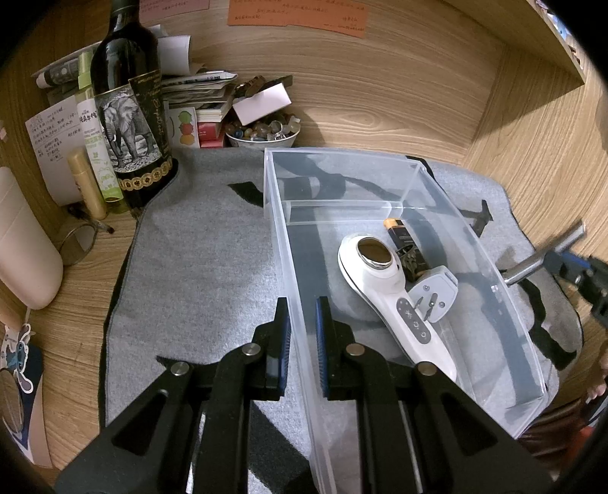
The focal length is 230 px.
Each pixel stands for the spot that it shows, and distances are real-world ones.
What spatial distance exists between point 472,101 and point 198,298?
0.588 m

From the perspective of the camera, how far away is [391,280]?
6.46 inches

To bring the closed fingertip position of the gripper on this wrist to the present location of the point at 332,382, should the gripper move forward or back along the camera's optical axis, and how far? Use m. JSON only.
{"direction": "back", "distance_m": 0.065}

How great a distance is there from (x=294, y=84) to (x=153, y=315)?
1.194ft

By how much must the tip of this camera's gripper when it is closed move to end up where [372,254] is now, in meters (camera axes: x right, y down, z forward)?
(0.053, -0.029, 0.042)

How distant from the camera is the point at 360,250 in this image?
0.174 metres

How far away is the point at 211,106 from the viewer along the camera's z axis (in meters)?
0.230

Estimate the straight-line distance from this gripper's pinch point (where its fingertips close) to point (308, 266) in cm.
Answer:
7.7

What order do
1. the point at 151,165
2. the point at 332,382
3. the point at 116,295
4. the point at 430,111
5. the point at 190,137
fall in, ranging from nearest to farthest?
the point at 332,382 < the point at 116,295 < the point at 151,165 < the point at 190,137 < the point at 430,111

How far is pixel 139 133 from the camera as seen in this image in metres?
0.154

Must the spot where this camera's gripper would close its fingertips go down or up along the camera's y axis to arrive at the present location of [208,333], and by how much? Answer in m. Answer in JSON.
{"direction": "down", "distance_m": 0.030}

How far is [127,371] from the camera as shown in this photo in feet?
0.395

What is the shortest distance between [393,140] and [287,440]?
48.3 centimetres

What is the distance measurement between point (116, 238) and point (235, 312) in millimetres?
182

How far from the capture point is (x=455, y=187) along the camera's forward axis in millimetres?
346

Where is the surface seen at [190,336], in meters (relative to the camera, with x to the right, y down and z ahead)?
(-0.085, 0.067, 0.151)

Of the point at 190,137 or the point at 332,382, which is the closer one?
the point at 332,382

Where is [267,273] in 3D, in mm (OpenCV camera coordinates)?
(-31, 23, 197)

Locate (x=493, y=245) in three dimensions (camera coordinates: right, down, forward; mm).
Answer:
(284, -1, 266)

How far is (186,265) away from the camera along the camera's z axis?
19.0 centimetres

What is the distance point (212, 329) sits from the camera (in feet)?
0.518

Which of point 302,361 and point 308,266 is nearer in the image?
point 302,361

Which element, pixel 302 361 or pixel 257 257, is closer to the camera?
pixel 302 361

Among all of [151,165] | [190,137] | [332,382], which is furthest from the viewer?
[190,137]

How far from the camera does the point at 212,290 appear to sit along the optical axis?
0.179 metres

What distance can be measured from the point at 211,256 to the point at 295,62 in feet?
1.018

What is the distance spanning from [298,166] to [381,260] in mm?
106
